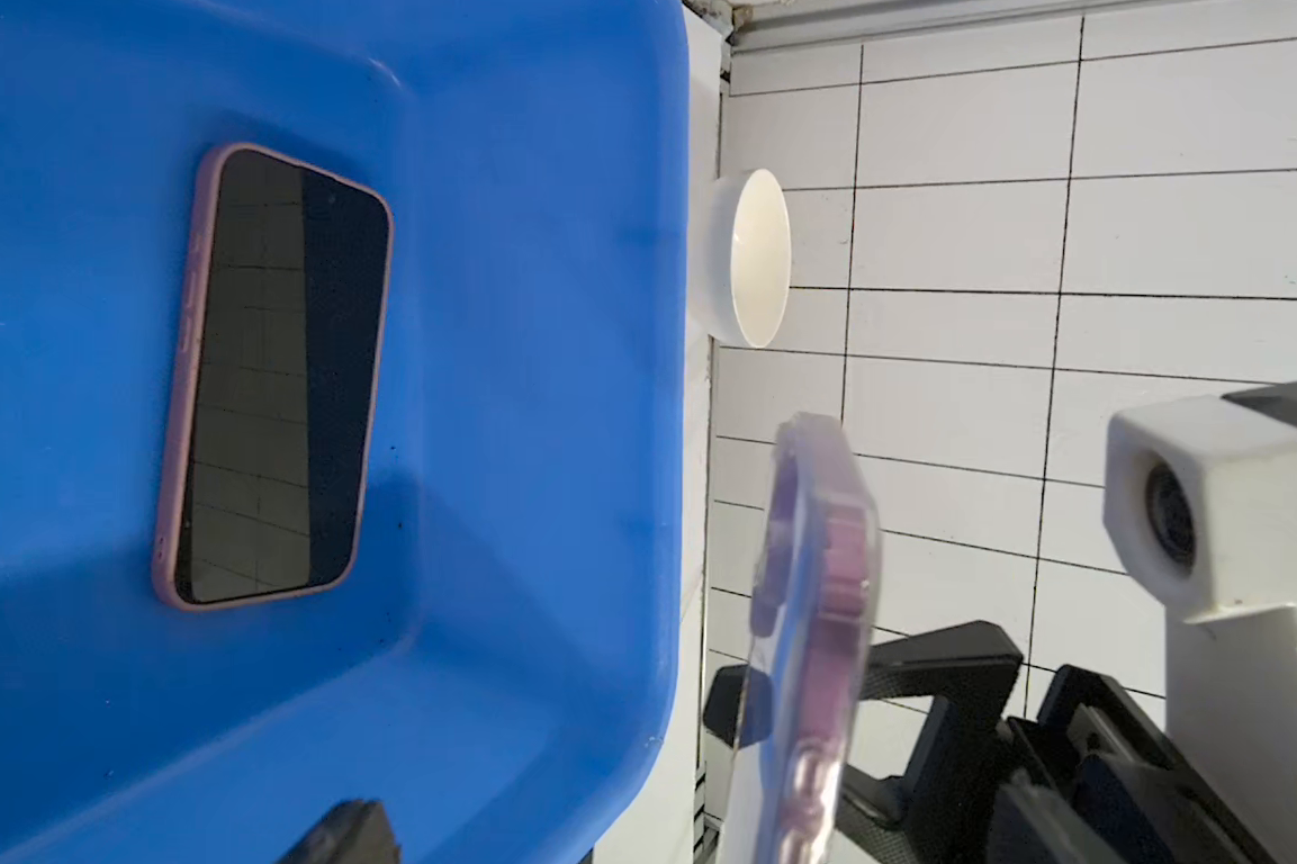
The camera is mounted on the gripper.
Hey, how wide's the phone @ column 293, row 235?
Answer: Approximately 7.5 centimetres
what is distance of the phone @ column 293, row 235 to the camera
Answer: Approximately 28.0 centimetres
